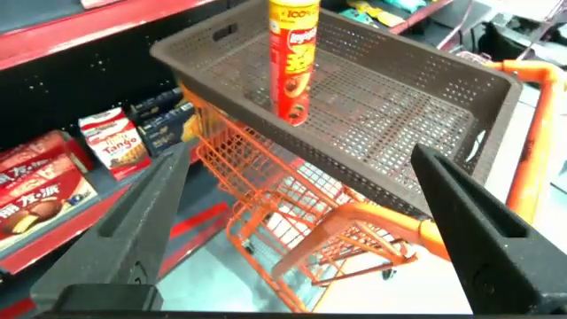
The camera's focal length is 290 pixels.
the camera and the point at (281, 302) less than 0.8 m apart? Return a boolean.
false
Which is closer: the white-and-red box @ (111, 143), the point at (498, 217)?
the point at (498, 217)
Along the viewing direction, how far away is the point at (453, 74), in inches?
19.7 in
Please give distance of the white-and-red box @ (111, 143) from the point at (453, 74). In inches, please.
27.4 in
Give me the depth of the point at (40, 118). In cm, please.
69.9 cm
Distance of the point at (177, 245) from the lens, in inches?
41.7 in
